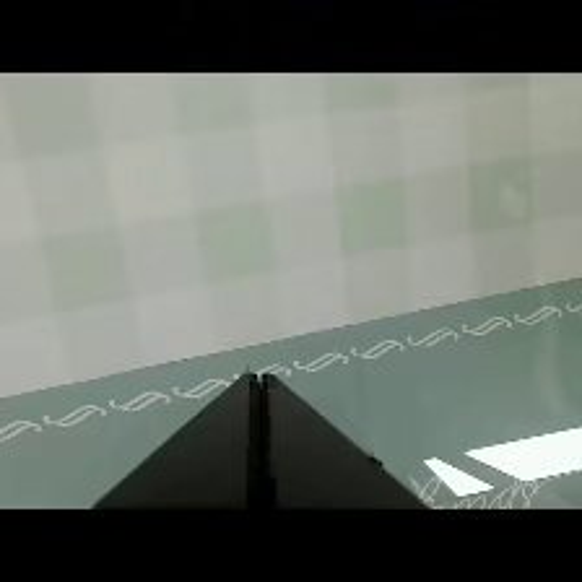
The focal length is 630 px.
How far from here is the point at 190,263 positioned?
330 millimetres

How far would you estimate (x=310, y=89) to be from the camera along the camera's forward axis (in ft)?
1.052

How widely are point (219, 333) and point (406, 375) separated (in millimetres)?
116

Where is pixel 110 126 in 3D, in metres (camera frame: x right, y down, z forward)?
(-0.079, -0.086, 0.306)

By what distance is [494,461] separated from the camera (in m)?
0.398

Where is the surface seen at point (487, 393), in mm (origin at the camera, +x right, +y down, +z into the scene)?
(133, 57, 385)

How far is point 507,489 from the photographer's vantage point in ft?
1.327

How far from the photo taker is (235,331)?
34.3 cm

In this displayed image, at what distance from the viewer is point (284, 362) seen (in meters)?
0.354

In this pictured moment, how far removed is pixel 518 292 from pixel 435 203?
0.257ft

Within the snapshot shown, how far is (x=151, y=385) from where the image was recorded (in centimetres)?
34.1

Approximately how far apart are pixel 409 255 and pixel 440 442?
4.78 inches

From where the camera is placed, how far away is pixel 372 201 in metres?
0.341

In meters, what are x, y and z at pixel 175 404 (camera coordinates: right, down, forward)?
(-0.053, 0.057, 0.346)

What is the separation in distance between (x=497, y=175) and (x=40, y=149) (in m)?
0.245

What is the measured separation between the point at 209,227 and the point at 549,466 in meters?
0.272

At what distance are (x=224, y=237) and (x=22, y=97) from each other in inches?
4.64

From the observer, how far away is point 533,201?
0.360 metres
